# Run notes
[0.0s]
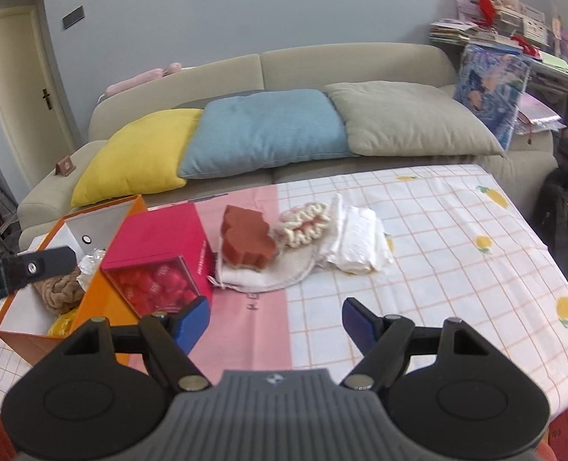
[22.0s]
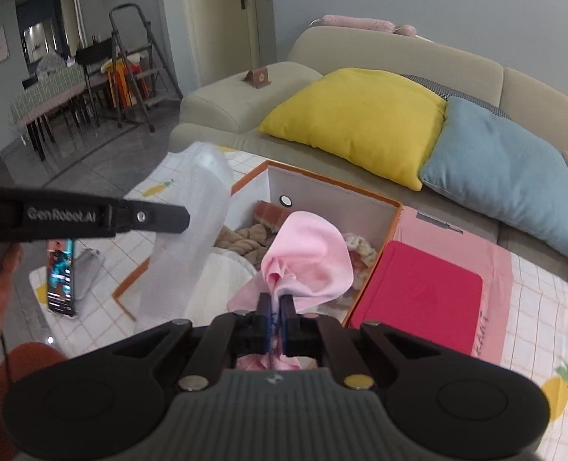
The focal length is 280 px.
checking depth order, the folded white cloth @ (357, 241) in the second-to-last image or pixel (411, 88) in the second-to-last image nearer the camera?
the folded white cloth @ (357, 241) in the second-to-last image

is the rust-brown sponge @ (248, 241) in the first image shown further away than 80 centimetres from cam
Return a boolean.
false

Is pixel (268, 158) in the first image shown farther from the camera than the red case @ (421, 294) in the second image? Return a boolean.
true

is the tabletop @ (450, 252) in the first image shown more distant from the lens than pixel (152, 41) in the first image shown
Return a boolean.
false

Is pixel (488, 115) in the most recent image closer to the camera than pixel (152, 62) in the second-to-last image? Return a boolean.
true

